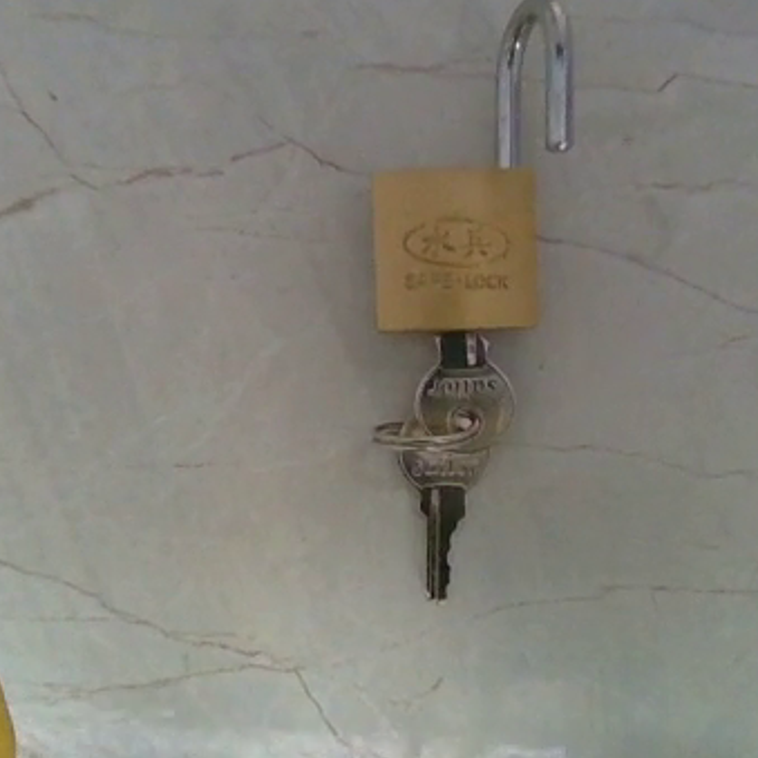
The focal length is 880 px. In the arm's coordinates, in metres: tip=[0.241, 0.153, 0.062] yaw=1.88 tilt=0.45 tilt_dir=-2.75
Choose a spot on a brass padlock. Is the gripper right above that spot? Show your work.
Brass padlock: at (455, 249)
Where the gripper would land: (412, 592)
Error right in the picture ≈ 0.007 m
Error up in the picture ≈ 0.054 m
Picture right, in the arm's axes = (cos(yaw), sin(yaw)) = (cos(1.88), sin(1.88)) = (-0.304, 0.953)
Picture up, in the arm's axes = (-sin(yaw), cos(yaw)) = (-0.953, -0.304)
Move = error right × picture right + error up × picture up = 0.007 × (-0.304, 0.953) + 0.054 × (-0.953, -0.304) = (-0.054, -0.010) m
Target = tip + move = (0.241, 0.153) + (-0.054, -0.010) = (0.187, 0.143) m
Distance to move = √((-0.054)² + (-0.010)²) = 0.055 m
Lined up (within 0.02 m)? 0.055 ≥ 0.02, so no
